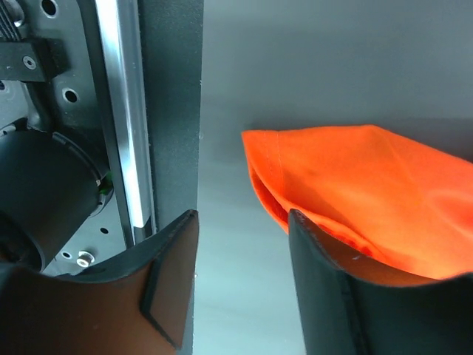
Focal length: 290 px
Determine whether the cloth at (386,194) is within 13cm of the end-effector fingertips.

yes

